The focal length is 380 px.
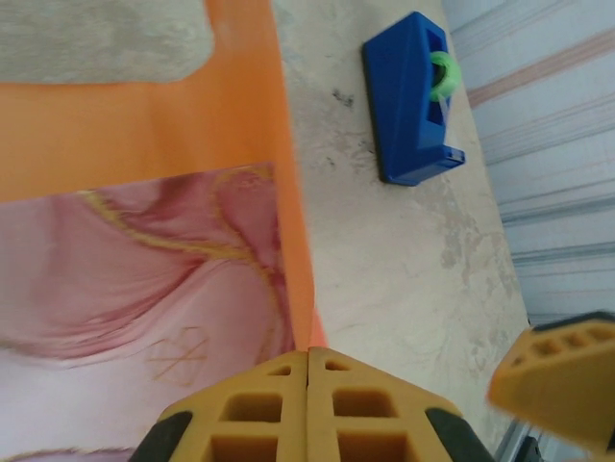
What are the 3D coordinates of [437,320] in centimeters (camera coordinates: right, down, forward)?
(14.5, 9.9, 40.5)

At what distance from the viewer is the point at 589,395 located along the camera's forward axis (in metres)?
0.15

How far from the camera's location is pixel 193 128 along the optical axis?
23.9 cm

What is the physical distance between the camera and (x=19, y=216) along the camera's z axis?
0.378 ft

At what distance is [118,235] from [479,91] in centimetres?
66.6

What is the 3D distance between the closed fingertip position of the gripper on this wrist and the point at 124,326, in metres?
0.07

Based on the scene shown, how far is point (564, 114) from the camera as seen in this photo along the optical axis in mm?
567

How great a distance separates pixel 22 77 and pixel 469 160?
0.52 metres

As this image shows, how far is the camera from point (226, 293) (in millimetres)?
160

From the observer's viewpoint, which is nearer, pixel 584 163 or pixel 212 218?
pixel 212 218

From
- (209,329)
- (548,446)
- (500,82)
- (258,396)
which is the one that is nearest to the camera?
(258,396)

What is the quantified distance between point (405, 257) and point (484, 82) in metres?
0.42

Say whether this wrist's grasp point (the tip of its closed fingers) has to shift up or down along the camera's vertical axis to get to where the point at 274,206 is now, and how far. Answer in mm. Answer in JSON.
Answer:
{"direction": "up", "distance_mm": 45}

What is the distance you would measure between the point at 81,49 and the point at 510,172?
2.111 feet

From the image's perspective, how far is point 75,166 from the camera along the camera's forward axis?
0.627 feet

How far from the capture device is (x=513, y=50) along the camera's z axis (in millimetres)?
591

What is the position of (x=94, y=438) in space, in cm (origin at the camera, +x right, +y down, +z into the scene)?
(-6.7, 6.7, 11.9)

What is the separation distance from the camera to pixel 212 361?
0.494ft

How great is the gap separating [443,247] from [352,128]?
0.611 ft

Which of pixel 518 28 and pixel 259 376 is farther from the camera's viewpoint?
pixel 518 28

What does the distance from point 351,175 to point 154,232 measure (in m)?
0.23

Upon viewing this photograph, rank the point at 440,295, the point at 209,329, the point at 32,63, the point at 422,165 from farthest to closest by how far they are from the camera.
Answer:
the point at 440,295, the point at 422,165, the point at 32,63, the point at 209,329

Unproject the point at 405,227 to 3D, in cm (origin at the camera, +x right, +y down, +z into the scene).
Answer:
(10.6, -0.1, 39.3)

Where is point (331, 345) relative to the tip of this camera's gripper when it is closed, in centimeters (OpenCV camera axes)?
(2.1, 5.6, 19.8)

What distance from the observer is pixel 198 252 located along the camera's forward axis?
15.5 centimetres

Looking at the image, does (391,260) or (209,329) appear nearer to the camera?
(209,329)

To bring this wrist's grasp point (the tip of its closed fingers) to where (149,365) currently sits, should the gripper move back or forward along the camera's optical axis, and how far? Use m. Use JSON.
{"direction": "forward", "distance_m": 0.040}
